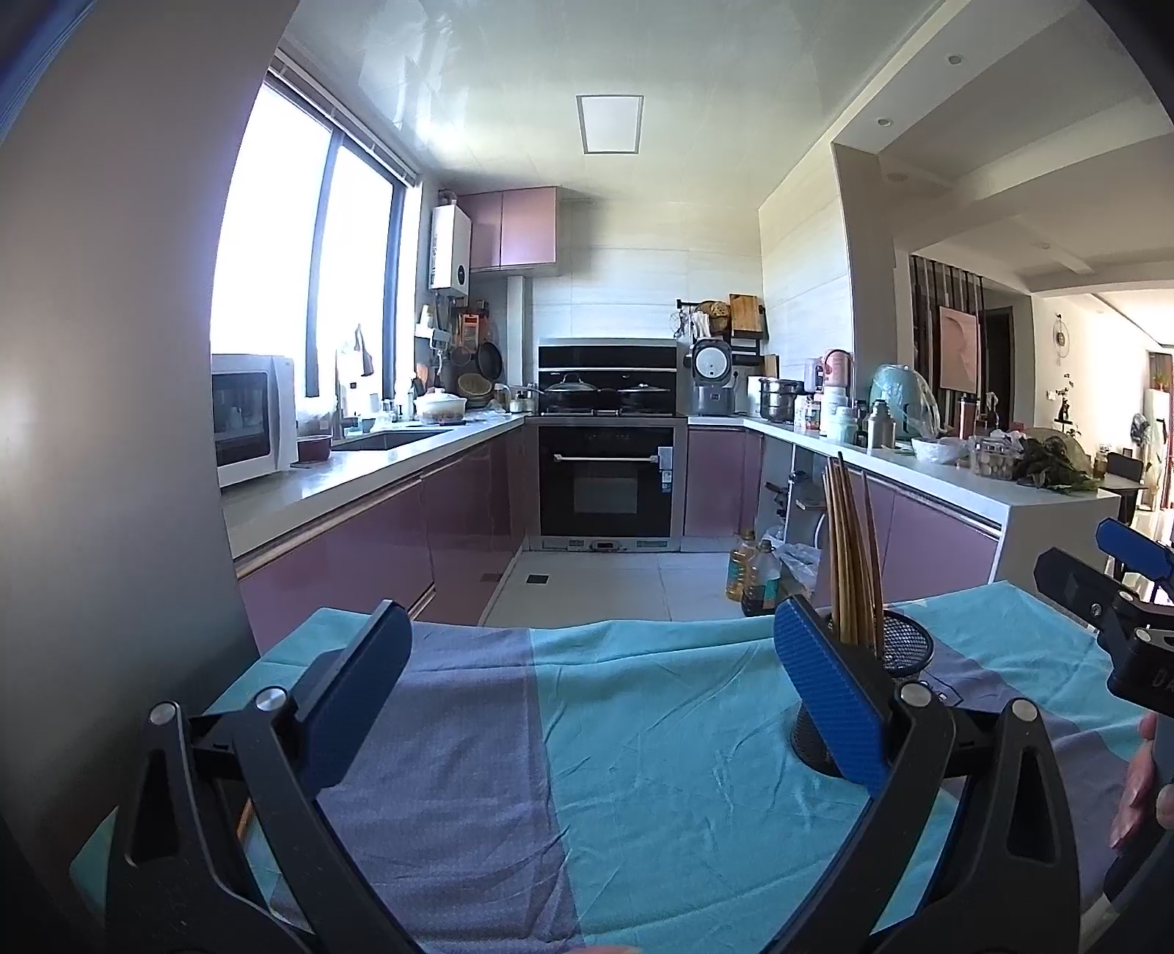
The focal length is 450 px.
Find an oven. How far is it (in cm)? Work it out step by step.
Position in the image: (609, 475)
Endpoints: (539, 483), (683, 484)
Size in pixels = sqrt((683 - 539)^2 + (484 - 483)^2) = 144 px
Real size ≈ 81.8 cm
Depth = focal length * real size / size in pixels = 450 * 81.8 / 144 = 255.6 cm
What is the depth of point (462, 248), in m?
2.455
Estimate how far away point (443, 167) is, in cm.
210.5
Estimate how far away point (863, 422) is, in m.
1.416
